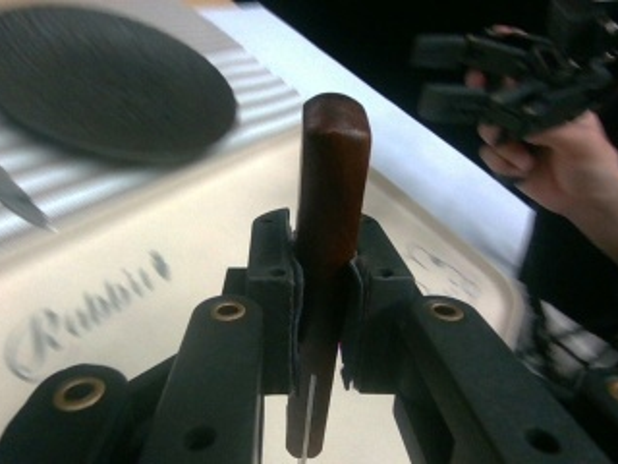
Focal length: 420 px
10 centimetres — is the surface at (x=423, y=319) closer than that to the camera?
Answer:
Yes.
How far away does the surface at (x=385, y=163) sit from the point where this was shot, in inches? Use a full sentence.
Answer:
The distance between the lens and the surface at (x=385, y=163) is 19.2 inches.
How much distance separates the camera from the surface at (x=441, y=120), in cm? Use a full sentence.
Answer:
Along the camera's viewing axis, the surface at (x=441, y=120) is 31.2 centimetres out.
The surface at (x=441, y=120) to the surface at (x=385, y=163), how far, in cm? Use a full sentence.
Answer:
From the surface at (x=441, y=120) to the surface at (x=385, y=163) it is 17.6 centimetres.
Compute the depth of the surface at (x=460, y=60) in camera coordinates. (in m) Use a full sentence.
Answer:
Along the camera's viewing axis, the surface at (x=460, y=60) is 0.366 metres out.
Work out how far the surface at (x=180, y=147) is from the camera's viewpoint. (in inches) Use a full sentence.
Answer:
The depth of the surface at (x=180, y=147) is 12.4 inches.
